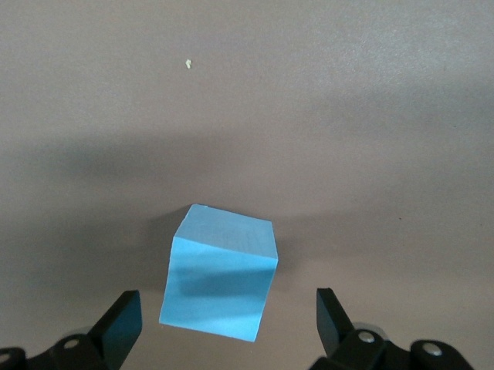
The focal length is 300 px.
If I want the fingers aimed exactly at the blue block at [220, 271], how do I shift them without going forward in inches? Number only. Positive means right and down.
-0.2, -0.5

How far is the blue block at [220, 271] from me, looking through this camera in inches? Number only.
6.5

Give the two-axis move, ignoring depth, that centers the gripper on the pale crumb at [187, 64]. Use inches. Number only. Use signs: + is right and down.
-1.1, -5.3

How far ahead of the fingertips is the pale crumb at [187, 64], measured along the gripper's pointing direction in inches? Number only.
1.9

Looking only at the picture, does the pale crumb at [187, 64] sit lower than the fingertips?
no

